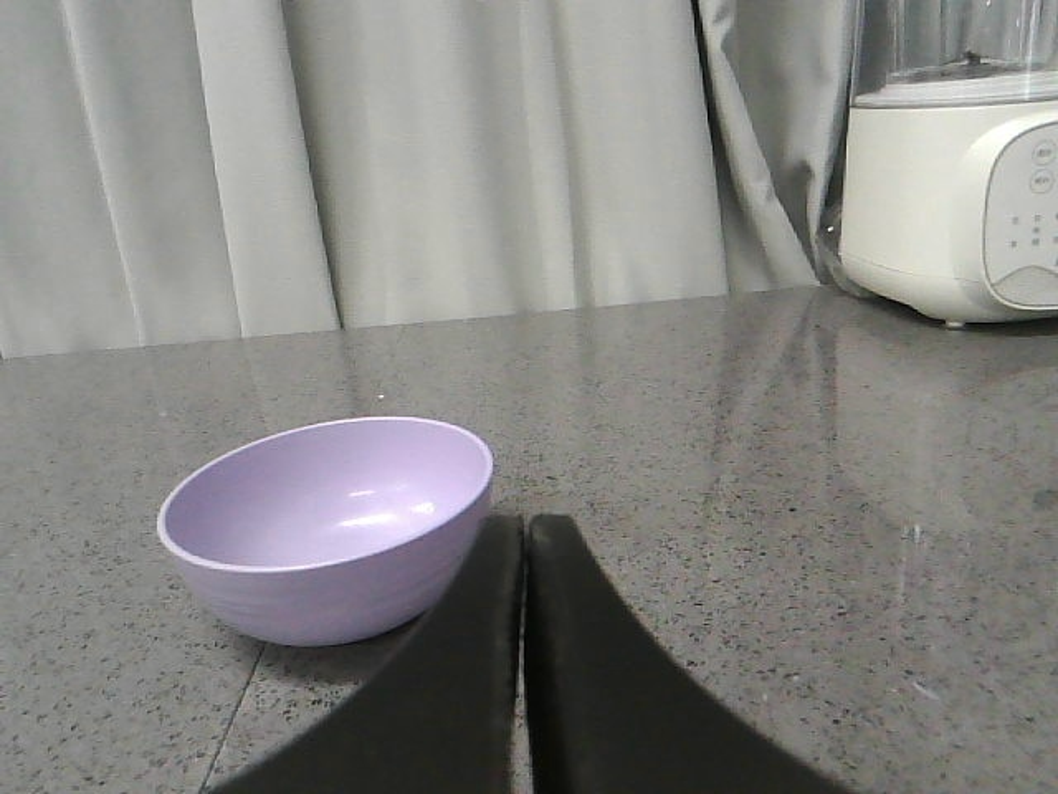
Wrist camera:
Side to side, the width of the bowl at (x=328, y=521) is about 12 cm.
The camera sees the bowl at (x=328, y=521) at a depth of 39 cm.
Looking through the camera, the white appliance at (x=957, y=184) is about 58 cm away.
